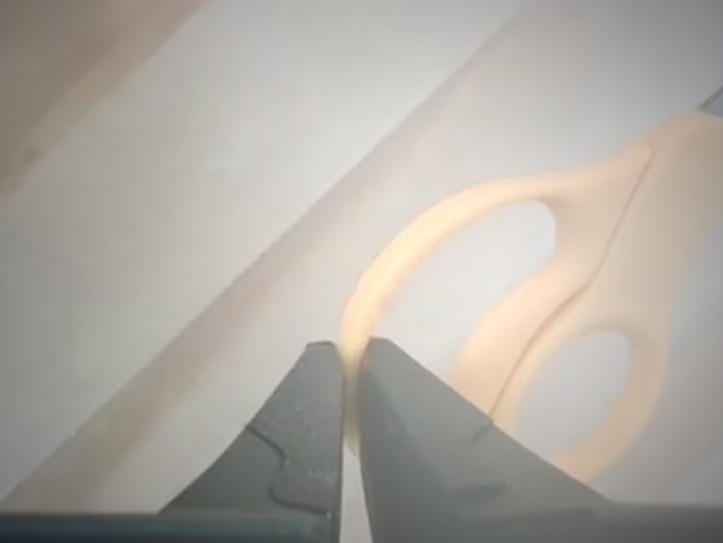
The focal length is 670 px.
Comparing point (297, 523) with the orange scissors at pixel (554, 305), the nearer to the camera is point (297, 523).
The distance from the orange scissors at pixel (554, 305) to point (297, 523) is 9.2 cm.
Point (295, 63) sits 13.3 cm from the camera.
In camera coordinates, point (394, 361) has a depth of 9.8 cm.
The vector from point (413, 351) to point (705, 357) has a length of 8.2 cm.
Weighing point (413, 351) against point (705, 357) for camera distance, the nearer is point (413, 351).
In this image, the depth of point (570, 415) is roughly 17.6 cm.
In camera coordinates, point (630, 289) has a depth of 12.5 cm.
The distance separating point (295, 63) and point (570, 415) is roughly 11.0 cm.
